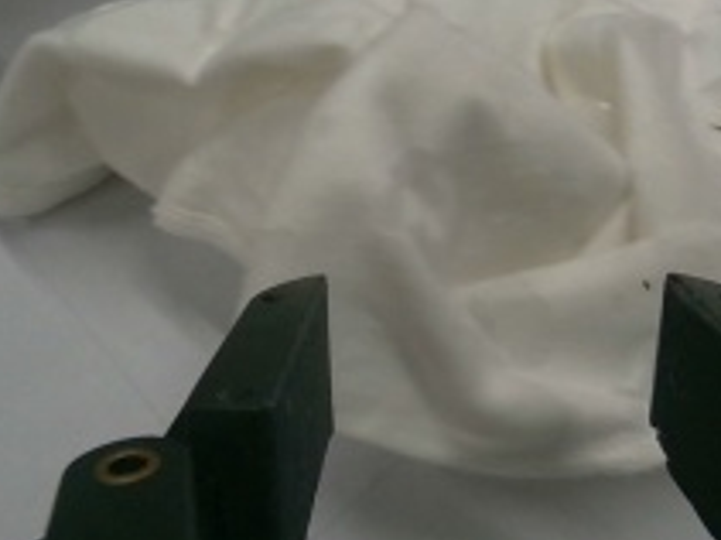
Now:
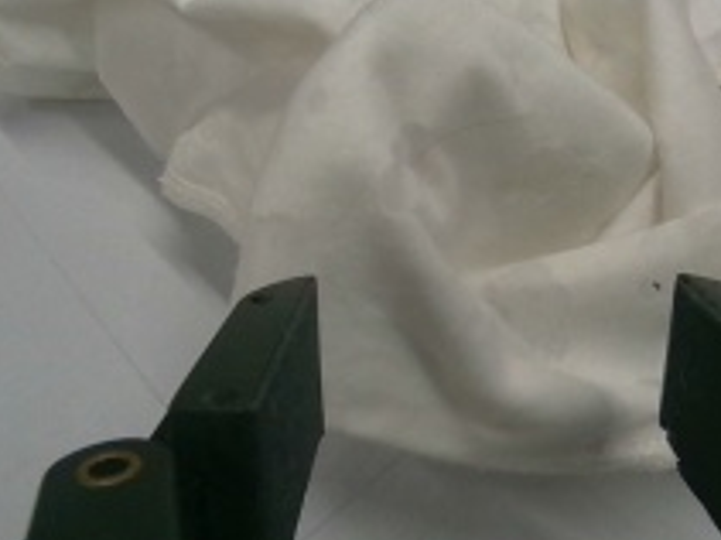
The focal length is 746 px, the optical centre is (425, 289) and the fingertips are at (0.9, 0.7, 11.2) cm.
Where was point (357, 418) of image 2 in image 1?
[351, 421]
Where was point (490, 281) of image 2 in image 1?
[475, 295]
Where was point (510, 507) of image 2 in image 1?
[498, 514]
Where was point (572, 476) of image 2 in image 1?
[551, 481]
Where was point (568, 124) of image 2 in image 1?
[552, 152]
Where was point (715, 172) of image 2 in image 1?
[682, 198]
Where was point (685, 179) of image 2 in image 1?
[654, 204]
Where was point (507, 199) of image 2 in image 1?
[495, 219]
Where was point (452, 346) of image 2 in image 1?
[439, 355]
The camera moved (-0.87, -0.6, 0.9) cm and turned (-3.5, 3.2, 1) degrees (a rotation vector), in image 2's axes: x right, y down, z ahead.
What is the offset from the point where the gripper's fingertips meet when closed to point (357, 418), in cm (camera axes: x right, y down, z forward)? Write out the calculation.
In image 1: (351, 421)
Lens distortion: small
Without the rotation = (351, 421) rotated by (3.5, -3.2, -1) degrees = (311, 377)
Disparity in x = 311 − 357 = -46 px
Pixels from centre = 311 − 425 = -114 px
Depth = (focal length × move right − pixels from centre × move ahead) ÷ disparity = (746 × (-0.87) − (-114) × 0.9) ÷ (-46) = (-649.02 − (-102.6)) ÷ (-46) = -546.42 ÷ (-46) = 11.9 cm
Right of the camera = (x − centre x) × depth ÷ focal length = (357 − 425) × 11.9 ÷ 746 = -1.1 cm
Down from the camera = (y − centre y) × depth ÷ focal length = (418 − 289) × 11.9 ÷ 746 = 2.1 cm
From the fingertips = (right, down, depth) − fingertips = (-1.1, 2.1, 11.9) − (0.9, 0.7, 11.2) = (-2.0, 1.4, 0.7) cm
Would closing now pinch that exact spot? maybe
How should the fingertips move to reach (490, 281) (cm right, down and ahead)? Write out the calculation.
In image 1: (475, 295)
Lens distortion: small
Without the rotation = (475, 295) rotated by (3.5, -3.2, -1) degrees = (433, 249)
Disparity in x = 433 − 490 = -57 px
Pixels from centre = 433 − 425 = 8 px
Depth = (focal length × move right − pixels from centre × move ahead) ÷ disparity = (746 × (-0.87) − 8 × 0.9) ÷ (-57) = (-649.02 − 7.2) ÷ (-57) = -656.22 ÷ (-57) = 11.5 cm
Right of the camera = (x − centre x) × depth ÷ focal length = (490 − 425) × 11.5 ÷ 746 = 1.0 cm
Down from the camera = (y − centre y) × depth ÷ focal length = (281 − 289) × 11.5 ÷ 746 = -0.1 cm
From the fingertips = (right, down, depth) − fingertips = (1.0, -0.1, 11.5) − (0.9, 0.7, 11.2) = (0.1, -0.8, 0.3) cm
Would closing now pinch that exact spot? yes
